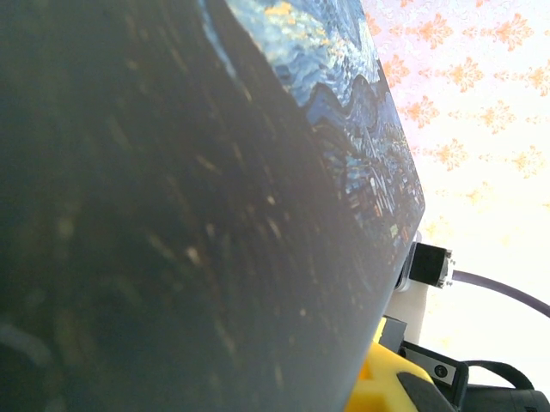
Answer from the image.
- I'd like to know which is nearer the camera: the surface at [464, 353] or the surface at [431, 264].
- The surface at [431, 264]
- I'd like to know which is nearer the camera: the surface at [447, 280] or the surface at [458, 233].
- The surface at [447, 280]
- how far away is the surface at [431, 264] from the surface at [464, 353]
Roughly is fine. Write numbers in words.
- Five hundred eighty-five millimetres
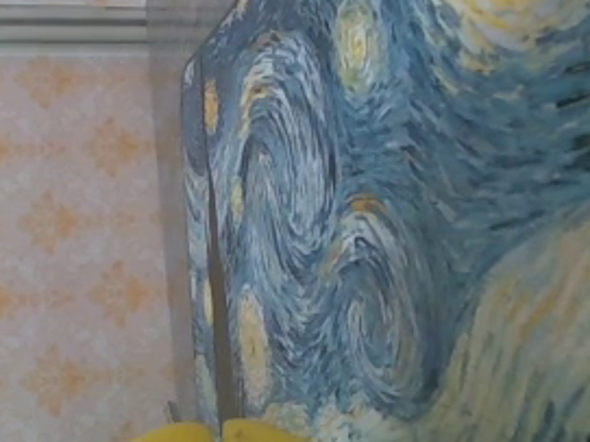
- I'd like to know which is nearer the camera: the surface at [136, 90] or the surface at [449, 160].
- The surface at [449, 160]
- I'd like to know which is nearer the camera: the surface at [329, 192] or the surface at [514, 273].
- The surface at [514, 273]
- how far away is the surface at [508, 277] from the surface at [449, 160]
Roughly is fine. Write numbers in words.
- Fifteen millimetres
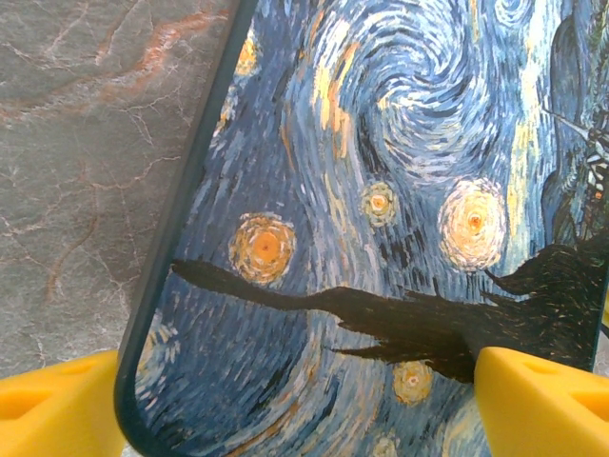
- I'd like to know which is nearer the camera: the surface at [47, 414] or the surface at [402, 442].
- The surface at [47, 414]
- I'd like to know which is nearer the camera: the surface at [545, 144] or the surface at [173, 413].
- The surface at [173, 413]
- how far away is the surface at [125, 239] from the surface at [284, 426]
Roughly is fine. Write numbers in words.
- Eighty-six millimetres
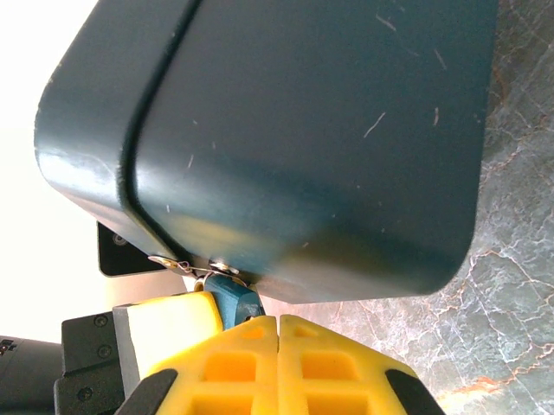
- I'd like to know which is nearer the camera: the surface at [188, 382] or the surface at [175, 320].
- The surface at [188, 382]
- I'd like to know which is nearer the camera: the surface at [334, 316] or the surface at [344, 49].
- The surface at [344, 49]
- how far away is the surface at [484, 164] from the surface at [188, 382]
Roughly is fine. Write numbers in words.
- One hundred twenty-five millimetres
